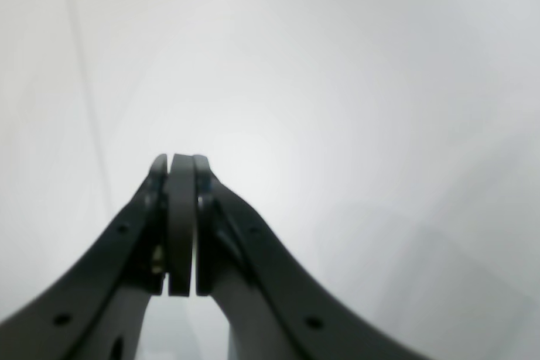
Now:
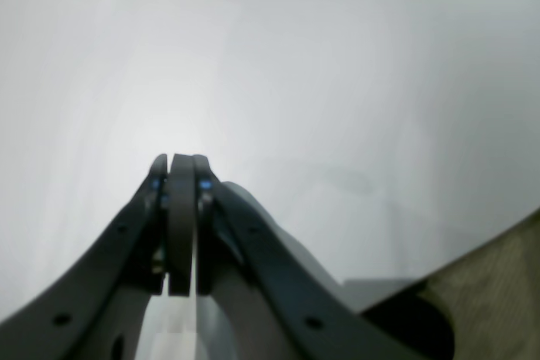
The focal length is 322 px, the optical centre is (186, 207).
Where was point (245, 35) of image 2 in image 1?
out of view
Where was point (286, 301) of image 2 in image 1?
on the gripper
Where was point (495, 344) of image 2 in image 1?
out of view
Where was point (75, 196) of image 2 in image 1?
[350, 261]
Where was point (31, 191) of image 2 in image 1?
[299, 241]
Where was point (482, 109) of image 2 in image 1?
out of view
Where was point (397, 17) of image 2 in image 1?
out of view
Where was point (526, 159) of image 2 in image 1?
out of view
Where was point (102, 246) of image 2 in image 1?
on the gripper
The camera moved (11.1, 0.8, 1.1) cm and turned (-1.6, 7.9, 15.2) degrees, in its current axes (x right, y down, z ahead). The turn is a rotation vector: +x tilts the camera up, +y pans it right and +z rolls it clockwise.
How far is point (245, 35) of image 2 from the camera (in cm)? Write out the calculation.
In image 1: out of view, so can't triangulate
Depth ~ 13.5 cm
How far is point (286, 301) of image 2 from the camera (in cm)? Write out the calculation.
In image 1: it moves with the camera, so can't triangulate
Depth ~ 6.1 cm
